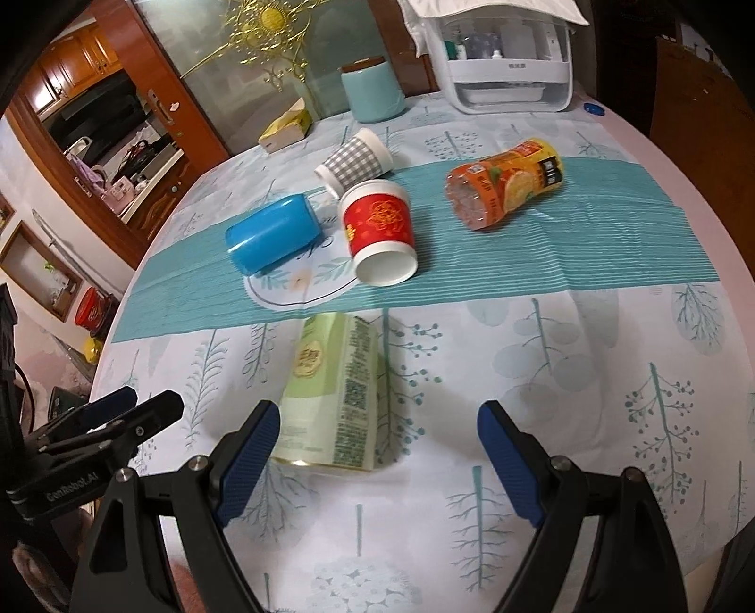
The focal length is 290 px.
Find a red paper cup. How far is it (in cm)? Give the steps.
Position in the image: (376, 207)
Edge pixels: (347, 239), (411, 226)
Span in pixels = sqrt((411 - 347)**2 + (239 - 226)**2) = 65 px
True span ~ 5.5 cm
Depth = focal length * true span / span in pixels = 290 * 5.5 / 65 = 24.5 cm
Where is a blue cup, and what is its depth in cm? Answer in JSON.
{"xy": [284, 226], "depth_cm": 28.1}
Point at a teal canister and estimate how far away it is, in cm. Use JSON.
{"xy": [371, 84], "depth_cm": 39.6}
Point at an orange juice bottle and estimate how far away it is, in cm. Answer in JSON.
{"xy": [483, 190], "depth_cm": 21.5}
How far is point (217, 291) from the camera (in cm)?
33.8
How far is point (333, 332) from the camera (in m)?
0.185
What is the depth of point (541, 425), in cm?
16.7
